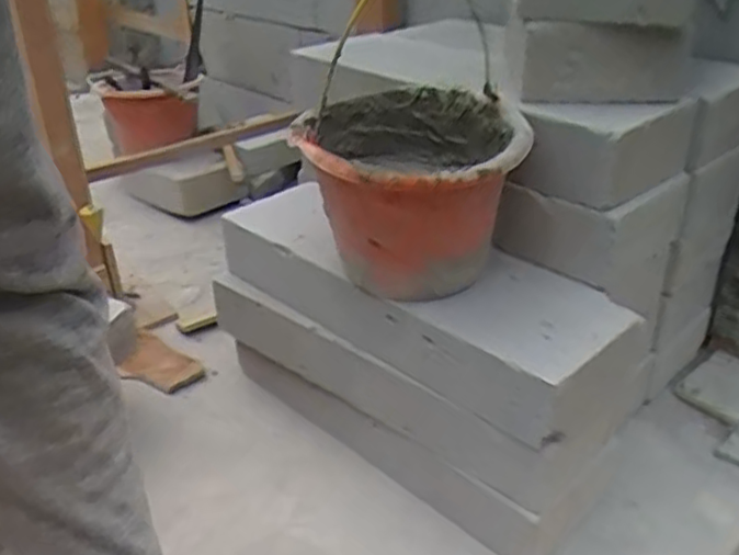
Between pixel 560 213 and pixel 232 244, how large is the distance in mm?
514

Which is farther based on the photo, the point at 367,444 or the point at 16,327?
the point at 367,444

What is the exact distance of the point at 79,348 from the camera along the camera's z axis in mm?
345

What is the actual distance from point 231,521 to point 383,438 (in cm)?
24.2

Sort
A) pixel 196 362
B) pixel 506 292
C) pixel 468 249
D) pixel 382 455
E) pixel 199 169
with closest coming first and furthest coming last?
pixel 468 249, pixel 506 292, pixel 382 455, pixel 196 362, pixel 199 169

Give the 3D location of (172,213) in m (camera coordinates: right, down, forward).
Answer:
(-0.499, -0.163, 1.843)

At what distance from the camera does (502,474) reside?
2.948 feet

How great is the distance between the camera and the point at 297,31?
1808 millimetres

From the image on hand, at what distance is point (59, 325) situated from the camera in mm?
339

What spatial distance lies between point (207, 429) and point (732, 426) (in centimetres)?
85.1

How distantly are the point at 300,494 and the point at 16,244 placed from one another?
0.822 metres

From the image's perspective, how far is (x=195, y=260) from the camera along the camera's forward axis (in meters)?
1.694

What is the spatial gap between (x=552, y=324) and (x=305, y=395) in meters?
0.441

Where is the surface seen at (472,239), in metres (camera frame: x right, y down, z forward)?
(0.116, -0.043, 0.822)

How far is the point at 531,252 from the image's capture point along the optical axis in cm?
101.3

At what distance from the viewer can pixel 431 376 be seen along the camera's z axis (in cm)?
93.1

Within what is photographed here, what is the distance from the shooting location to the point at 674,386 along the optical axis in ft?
4.117

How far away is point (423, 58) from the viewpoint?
1130 millimetres

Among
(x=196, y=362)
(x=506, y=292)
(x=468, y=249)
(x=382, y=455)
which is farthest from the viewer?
(x=196, y=362)

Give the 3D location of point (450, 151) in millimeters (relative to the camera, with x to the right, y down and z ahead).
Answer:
(111, -173, 1003)

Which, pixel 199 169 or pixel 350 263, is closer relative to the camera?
pixel 350 263

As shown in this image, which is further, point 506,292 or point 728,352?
point 728,352

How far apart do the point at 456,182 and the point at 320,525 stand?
52.6cm
